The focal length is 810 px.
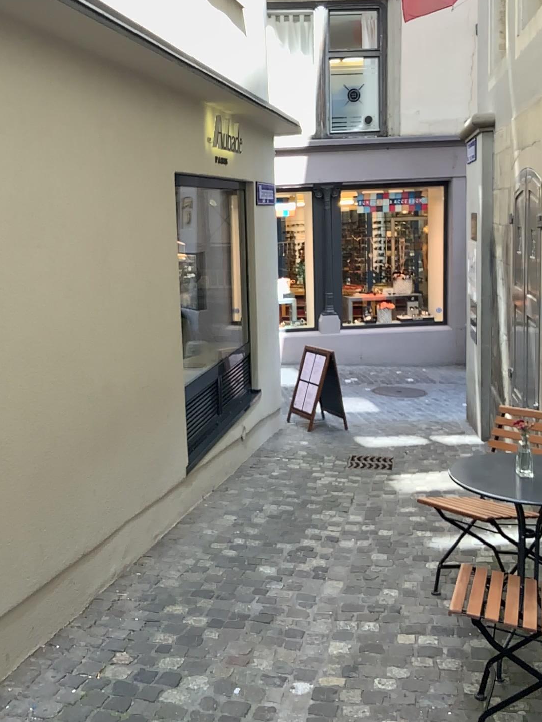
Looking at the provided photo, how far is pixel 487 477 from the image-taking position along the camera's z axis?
3543 mm

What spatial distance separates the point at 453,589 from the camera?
9.22 ft

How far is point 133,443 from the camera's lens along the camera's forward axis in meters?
4.35

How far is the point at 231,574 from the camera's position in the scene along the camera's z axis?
419cm

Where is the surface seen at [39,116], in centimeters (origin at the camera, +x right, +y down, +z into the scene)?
(-94, -99, 320)

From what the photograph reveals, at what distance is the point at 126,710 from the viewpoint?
2869 mm

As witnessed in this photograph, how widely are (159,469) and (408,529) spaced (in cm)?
152

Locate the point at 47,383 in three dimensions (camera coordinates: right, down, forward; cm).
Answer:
(-93, 9, 332)

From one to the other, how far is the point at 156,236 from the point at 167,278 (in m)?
0.27

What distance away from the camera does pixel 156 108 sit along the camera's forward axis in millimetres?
4624

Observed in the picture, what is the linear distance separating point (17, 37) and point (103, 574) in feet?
8.13

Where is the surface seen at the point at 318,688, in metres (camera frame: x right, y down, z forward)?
(0.17, 1.21, 3.06)

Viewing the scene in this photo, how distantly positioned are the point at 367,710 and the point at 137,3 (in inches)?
142

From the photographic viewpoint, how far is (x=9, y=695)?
115 inches

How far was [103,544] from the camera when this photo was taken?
3.99 meters

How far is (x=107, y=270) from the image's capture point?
388 cm

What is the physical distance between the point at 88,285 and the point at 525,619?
2267 mm

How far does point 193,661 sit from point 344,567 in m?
1.28
